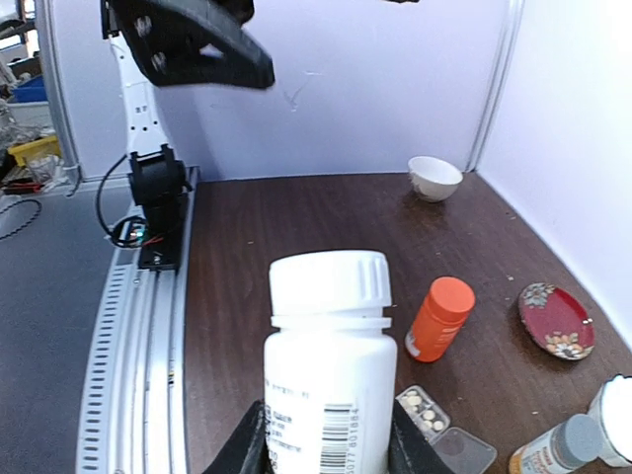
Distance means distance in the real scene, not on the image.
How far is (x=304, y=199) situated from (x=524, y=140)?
54.2cm

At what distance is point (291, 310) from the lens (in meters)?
0.073

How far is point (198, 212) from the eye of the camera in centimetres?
58.2

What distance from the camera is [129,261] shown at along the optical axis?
469 millimetres

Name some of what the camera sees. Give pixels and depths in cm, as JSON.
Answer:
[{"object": "box", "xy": [423, 410], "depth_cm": 33.5}, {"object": "bottle", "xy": [325, 365], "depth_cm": 6.5}]

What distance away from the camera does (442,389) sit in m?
0.360

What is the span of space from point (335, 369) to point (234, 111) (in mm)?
677

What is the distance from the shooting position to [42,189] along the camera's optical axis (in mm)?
588

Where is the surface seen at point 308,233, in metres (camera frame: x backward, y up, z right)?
(-0.566, 0.002, -0.021)

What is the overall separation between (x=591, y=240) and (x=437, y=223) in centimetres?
33.4

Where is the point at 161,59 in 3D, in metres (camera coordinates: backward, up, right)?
(-0.128, 0.080, -0.073)

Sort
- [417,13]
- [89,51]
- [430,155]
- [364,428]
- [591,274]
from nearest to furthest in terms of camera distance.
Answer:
[364,428]
[89,51]
[591,274]
[417,13]
[430,155]

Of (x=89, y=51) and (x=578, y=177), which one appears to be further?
(x=578, y=177)

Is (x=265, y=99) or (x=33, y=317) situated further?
(x=265, y=99)

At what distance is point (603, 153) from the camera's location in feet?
1.550

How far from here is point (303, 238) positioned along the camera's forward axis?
1.825 ft

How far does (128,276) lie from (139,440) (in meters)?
0.251

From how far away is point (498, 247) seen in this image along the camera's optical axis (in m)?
0.587
